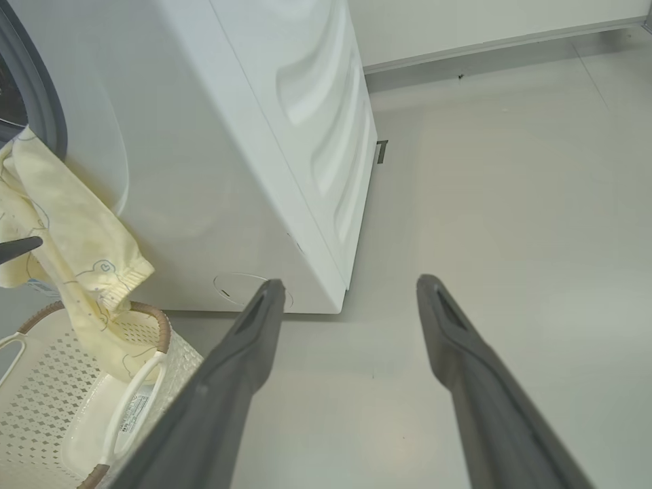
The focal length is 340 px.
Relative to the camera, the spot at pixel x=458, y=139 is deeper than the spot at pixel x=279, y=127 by 39 cm.
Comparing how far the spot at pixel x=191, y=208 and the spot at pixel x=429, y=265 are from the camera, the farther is the spot at pixel x=429, y=265.
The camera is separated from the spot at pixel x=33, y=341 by 53 cm.
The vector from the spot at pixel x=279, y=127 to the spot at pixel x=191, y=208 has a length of 12 cm.
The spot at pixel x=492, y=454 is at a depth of 6 cm.
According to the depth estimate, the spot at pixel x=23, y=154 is 37 cm from the camera.
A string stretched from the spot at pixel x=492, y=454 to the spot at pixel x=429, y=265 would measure 50 cm.
